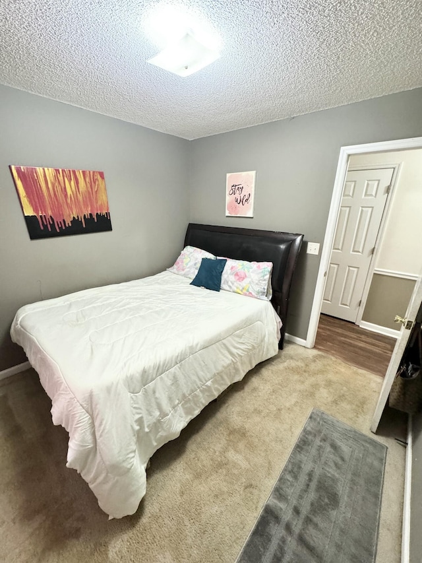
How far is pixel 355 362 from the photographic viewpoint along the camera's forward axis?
2.39 metres

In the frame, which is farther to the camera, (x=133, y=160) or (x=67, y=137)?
(x=133, y=160)

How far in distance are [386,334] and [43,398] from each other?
3.91m

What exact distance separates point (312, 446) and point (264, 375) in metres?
0.70

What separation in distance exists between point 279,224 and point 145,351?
1979 millimetres

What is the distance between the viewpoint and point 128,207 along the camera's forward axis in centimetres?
264

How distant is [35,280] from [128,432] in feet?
5.96

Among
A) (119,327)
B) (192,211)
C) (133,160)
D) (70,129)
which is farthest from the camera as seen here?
(192,211)

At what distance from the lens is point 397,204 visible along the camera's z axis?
2725 millimetres

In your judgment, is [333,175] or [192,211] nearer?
[333,175]

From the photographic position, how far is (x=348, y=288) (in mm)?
3199

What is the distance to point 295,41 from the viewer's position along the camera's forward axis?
1226mm

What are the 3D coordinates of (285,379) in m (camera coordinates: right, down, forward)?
(0.71, 0.93, 2.11)

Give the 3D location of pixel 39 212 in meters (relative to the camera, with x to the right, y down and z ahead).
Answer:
(-1.57, -0.63, 2.04)

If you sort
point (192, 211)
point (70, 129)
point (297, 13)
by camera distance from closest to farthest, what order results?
point (297, 13) → point (70, 129) → point (192, 211)

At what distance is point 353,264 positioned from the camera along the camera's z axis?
3.10 m

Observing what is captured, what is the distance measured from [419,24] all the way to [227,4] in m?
0.93

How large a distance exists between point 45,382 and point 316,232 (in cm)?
255

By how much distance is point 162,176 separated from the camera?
2895 mm

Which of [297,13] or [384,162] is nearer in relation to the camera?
[297,13]

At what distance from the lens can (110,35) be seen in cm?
121

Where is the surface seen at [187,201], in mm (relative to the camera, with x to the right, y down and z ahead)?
(-348, -1186, 3305)

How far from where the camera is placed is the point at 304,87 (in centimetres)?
168
